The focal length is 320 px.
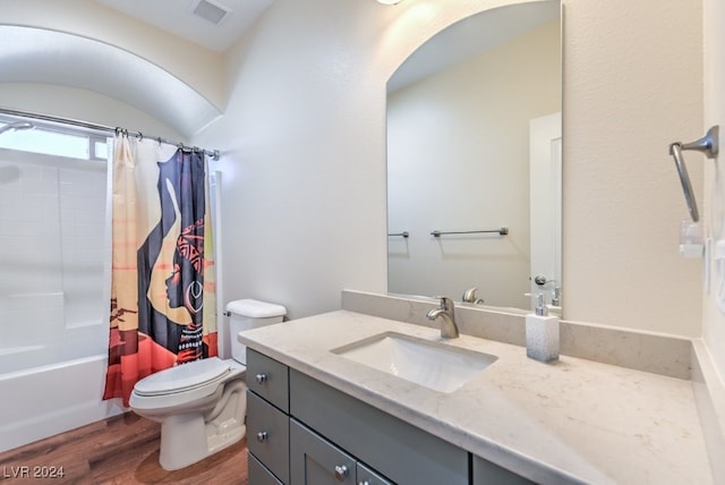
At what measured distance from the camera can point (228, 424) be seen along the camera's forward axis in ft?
6.15

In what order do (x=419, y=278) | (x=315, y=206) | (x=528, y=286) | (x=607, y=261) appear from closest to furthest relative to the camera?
1. (x=607, y=261)
2. (x=528, y=286)
3. (x=419, y=278)
4. (x=315, y=206)

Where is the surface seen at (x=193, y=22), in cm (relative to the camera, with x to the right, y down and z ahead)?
(-114, -148, 216)

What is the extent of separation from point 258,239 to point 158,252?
2.32 feet

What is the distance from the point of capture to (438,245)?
4.34 ft

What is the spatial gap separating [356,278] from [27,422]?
213 centimetres

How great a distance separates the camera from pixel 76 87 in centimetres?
255

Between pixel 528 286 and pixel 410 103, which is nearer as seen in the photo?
pixel 528 286

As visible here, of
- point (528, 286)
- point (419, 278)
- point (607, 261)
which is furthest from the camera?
point (419, 278)

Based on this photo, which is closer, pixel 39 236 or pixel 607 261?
pixel 607 261

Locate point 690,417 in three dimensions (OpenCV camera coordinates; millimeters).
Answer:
(603, 322, 591)

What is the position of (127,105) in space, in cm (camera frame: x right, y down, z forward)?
(-203, -118, 278)

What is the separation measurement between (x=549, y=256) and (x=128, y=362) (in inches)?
96.9

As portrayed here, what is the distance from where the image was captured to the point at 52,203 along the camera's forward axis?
2.48 m

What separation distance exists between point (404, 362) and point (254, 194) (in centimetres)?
158

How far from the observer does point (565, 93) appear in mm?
936

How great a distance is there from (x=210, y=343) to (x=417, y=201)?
1916 mm

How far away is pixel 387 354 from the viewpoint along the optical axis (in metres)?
1.16

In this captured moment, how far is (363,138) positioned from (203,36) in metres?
1.74

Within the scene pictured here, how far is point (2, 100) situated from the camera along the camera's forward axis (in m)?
2.27

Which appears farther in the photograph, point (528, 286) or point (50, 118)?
point (50, 118)

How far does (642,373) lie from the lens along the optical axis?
0.78m

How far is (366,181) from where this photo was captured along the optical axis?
4.91ft
